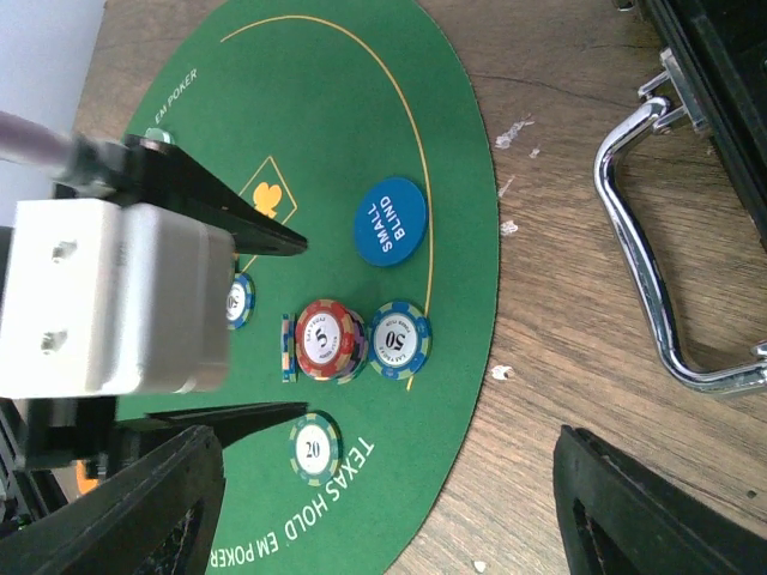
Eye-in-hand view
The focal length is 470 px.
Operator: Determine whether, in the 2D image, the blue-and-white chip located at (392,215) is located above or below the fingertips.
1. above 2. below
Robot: 1.
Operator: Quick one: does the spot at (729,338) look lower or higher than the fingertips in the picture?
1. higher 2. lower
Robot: 1.
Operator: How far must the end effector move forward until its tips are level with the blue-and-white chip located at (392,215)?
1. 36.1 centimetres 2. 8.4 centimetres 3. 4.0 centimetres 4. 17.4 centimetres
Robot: 4.
